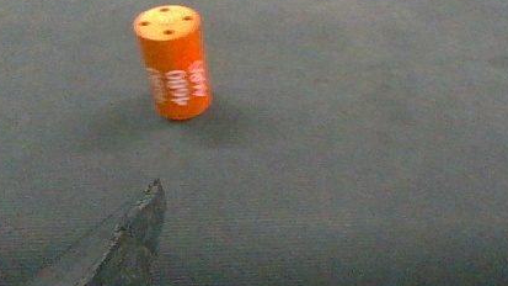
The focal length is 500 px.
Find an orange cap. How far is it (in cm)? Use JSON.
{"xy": [167, 30], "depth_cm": 35.0}
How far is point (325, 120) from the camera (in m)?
0.40
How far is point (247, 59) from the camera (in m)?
0.46
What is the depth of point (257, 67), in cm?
45.1
